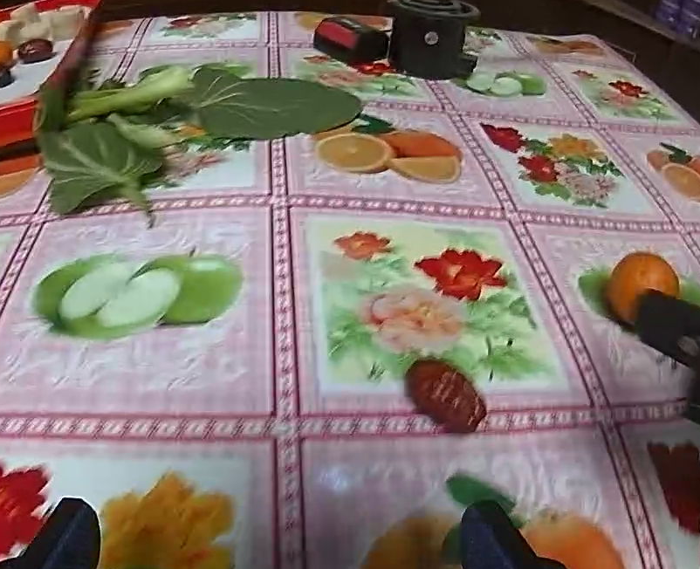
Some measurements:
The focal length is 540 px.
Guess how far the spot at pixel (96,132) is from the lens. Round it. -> 28 centimeters.
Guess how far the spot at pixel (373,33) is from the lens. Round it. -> 41 centimeters.
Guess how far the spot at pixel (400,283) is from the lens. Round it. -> 23 centimeters.
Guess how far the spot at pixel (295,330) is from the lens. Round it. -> 20 centimeters.
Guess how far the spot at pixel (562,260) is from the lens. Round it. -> 25 centimeters.
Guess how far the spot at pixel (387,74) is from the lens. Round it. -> 41 centimeters.
